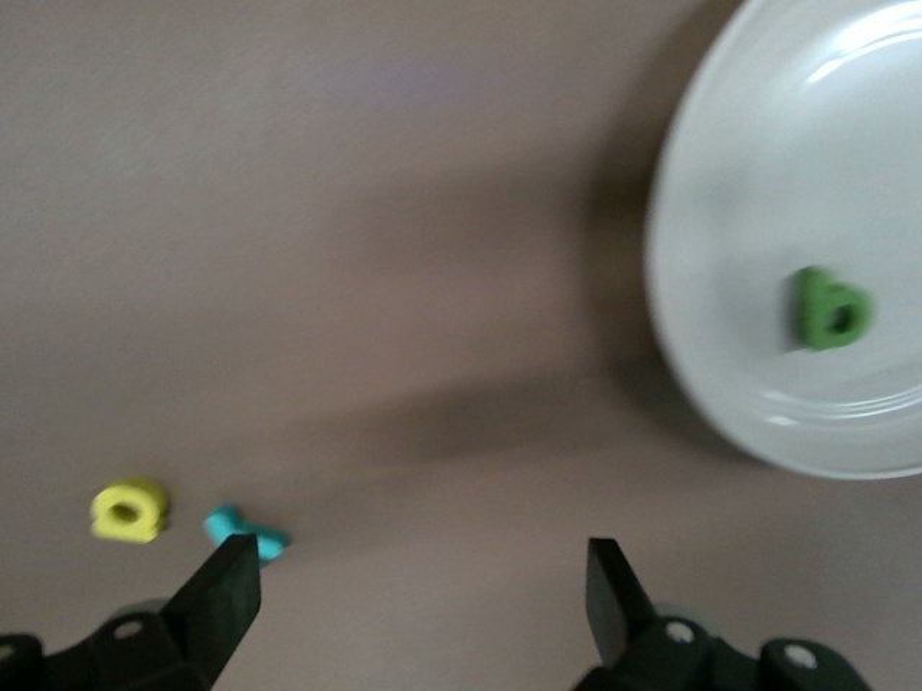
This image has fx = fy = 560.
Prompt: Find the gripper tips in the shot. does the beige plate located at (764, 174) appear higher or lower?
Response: higher

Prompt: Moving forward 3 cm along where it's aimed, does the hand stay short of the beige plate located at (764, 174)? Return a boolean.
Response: true

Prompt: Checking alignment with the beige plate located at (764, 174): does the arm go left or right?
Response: right

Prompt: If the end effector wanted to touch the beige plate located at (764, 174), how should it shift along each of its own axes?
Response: right by 11.6 cm, up by 11.6 cm, forward by 4.3 cm

